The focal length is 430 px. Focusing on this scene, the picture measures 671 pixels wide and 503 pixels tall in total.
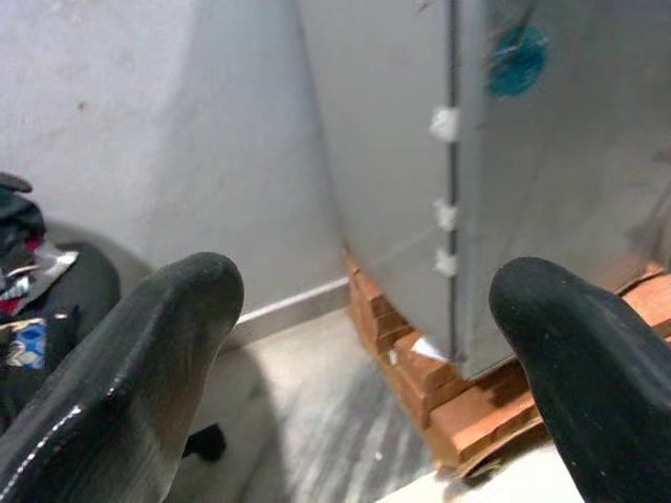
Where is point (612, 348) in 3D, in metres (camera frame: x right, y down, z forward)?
(0.041, 0.015, 0.063)

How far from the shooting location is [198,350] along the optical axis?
0.08 meters

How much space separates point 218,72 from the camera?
797mm

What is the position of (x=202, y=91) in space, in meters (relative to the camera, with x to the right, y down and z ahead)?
(-0.254, -0.301, 0.804)

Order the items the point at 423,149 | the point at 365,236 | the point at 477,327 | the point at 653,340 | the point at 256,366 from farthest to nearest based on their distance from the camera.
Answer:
the point at 256,366, the point at 365,236, the point at 477,327, the point at 423,149, the point at 653,340

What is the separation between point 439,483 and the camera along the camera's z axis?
816 mm

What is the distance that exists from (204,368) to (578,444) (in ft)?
0.23

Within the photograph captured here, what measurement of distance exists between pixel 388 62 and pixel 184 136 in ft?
1.58

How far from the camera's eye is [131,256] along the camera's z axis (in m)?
0.92

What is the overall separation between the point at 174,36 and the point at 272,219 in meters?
0.41

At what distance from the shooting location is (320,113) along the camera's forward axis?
2.749 ft

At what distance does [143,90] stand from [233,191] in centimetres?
25.5

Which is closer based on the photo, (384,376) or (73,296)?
(73,296)

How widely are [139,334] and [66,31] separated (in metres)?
0.83

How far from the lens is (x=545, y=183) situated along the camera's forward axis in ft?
1.74

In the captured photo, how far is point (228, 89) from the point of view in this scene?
81.7cm

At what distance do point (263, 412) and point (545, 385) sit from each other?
3.263 ft

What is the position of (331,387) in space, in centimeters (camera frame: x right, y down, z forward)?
(-1.4, 32.3, 101.1)

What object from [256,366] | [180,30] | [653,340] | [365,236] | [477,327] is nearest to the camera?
[653,340]

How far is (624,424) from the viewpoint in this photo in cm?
6.0

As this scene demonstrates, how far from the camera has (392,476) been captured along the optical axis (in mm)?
841

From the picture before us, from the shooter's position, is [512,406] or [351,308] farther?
[351,308]

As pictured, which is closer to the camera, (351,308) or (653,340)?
(653,340)
